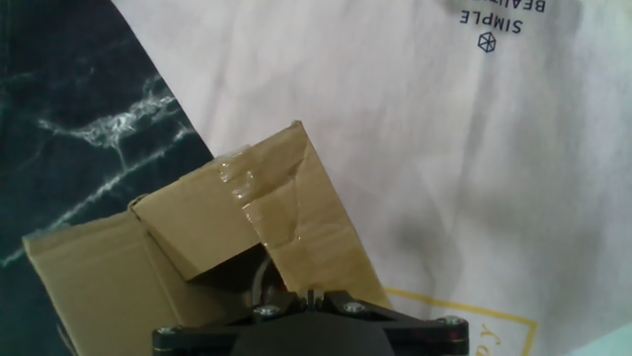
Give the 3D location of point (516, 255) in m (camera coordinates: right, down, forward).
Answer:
(0.167, 0.069, 0.377)

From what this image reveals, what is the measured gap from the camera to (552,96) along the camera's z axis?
0.38 metres

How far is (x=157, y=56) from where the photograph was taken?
0.40m

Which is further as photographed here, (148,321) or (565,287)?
(565,287)

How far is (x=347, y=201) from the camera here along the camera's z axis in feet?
1.26

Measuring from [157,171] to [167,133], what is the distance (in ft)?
0.11

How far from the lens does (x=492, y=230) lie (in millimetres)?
379

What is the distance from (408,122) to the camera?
15.24 inches

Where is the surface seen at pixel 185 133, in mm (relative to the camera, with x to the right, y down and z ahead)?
(-118, -35, 393)

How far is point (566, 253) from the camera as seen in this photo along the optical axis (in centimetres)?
37.6

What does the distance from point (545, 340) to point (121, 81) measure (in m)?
0.42

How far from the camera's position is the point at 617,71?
15.08 inches

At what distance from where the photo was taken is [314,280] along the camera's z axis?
0.734ft

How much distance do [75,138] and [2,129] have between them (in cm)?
6.8

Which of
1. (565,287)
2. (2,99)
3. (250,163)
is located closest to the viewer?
(250,163)

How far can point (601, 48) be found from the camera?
38.5cm

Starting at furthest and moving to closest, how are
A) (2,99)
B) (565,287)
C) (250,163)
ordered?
1. (2,99)
2. (565,287)
3. (250,163)

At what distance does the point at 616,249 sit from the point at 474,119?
0.526 ft

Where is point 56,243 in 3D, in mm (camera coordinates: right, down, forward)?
(-122, 33, 209)

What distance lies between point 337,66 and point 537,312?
26.8 cm

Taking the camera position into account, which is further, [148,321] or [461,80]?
[461,80]

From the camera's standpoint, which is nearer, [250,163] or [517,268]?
[250,163]

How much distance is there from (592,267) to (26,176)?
0.49 metres
